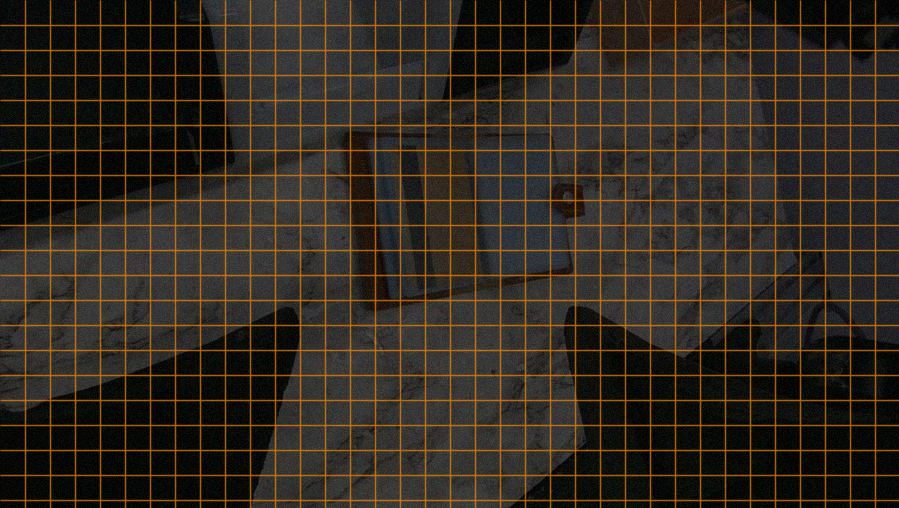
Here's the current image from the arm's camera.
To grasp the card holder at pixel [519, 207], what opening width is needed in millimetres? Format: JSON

{"result_mm": 101}

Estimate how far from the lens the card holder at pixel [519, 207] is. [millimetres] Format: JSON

{"result_mm": 315}

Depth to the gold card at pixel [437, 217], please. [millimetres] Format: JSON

{"result_mm": 281}

